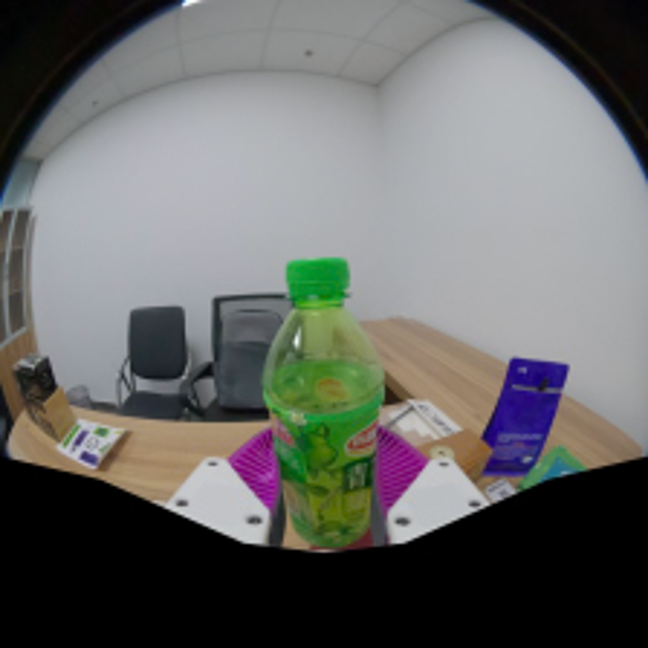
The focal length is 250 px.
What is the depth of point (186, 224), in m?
1.23
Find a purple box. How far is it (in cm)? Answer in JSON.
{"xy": [527, 412], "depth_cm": 25.3}
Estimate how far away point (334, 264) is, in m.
0.10
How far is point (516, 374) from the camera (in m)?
0.27
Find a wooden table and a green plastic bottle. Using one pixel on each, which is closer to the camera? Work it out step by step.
Wooden table: at (435, 363), depth ≈ 74.5 cm
Green plastic bottle: at (322, 391), depth ≈ 8.9 cm
Compare the depths: 8.9 < 74.5
Closer: green plastic bottle
